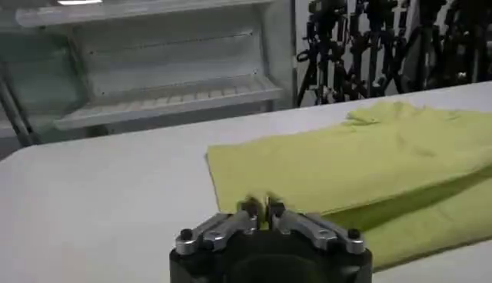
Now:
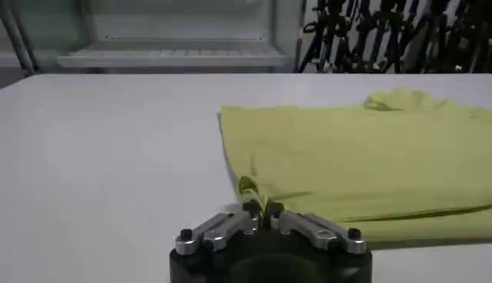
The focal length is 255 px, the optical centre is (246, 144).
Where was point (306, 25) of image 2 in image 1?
[299, 54]
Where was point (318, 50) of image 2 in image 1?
[314, 76]
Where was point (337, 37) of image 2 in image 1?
[332, 62]
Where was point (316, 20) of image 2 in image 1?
[308, 48]
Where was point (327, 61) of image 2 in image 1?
[325, 86]
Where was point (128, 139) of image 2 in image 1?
[114, 218]
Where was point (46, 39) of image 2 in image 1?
[42, 105]
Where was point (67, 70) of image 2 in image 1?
[65, 131]
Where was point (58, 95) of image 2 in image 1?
[43, 169]
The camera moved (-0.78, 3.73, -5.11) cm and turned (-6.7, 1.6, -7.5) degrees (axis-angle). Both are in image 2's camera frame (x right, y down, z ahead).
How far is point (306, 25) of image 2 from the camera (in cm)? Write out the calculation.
Match in image 1: (299, 54)
Lens distortion: small
Corrected for the turn = (299, 54) rotated by (6.7, -1.6, 7.5) degrees = (308, 27)
Disparity in x = 308 - 306 = 2 px, too small to triangulate
Estimated depth: about 134.4 cm
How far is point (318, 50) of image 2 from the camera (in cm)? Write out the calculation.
Match in image 1: (314, 76)
Lens distortion: small
Corrected for the turn = (314, 76) rotated by (6.7, -1.6, 7.5) degrees = (319, 53)
Disparity in y = 53 - 50 = 3 px, too small to triangulate
Estimated depth: about 125.7 cm
